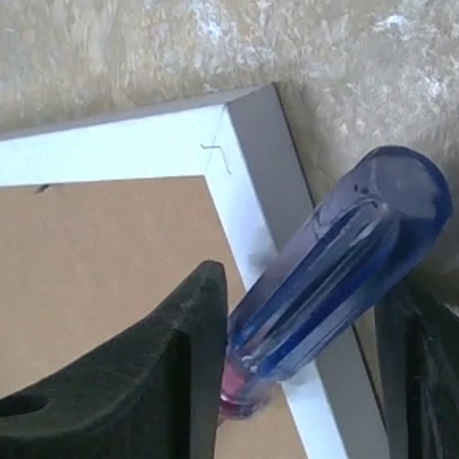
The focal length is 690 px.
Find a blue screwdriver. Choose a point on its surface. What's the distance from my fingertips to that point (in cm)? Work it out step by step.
Where the fingertips would meet: at (304, 274), depth ≈ 15.0 cm
Blue screwdriver: at (366, 235), depth ≈ 11.4 cm
Ahead = object depth - fingertip depth = 11.4 - 15.0 = -3.6 cm
Right of the fingertips ≈ 1.1 cm
Down from the fingertips ≈ -1.0 cm
Straight-line distance = √(ahead² + right² + down²) = √((-3.6)² + 1.1² + (-1.0)²) = 3.9 cm
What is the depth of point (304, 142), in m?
0.150
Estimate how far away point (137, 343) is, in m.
0.096
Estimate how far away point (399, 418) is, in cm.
11.0
